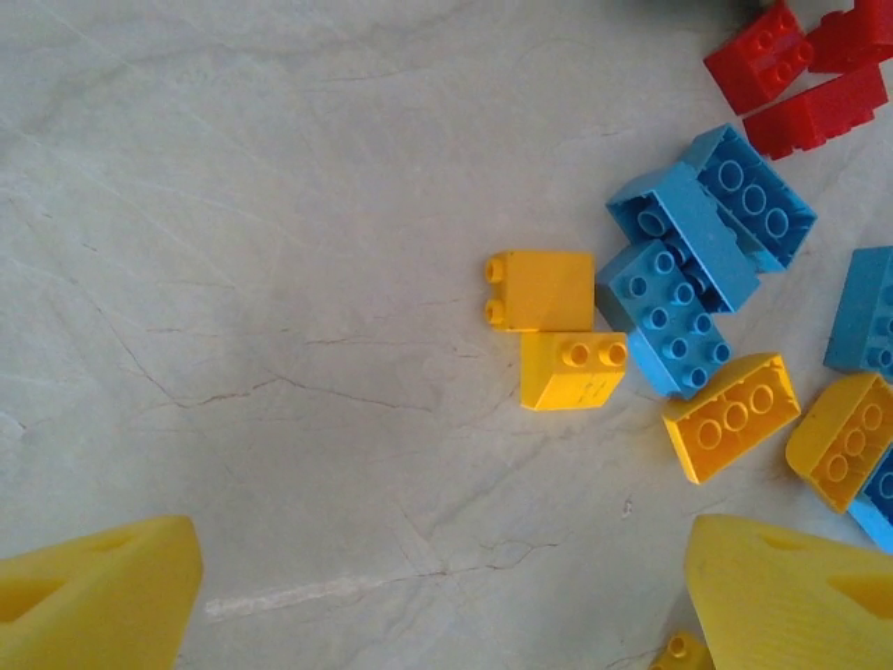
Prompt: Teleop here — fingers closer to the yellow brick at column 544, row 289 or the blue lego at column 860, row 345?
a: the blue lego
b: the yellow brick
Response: b

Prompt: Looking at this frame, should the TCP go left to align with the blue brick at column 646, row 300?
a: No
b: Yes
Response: a

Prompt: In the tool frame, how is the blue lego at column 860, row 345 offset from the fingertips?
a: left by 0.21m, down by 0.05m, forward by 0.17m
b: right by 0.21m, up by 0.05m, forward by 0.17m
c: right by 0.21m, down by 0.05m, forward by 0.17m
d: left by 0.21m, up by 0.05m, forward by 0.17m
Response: c

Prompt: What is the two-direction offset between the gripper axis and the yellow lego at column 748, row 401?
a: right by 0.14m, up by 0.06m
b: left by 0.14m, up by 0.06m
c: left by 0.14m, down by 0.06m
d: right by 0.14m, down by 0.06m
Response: d

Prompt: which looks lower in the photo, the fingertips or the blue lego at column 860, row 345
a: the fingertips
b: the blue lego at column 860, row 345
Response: a

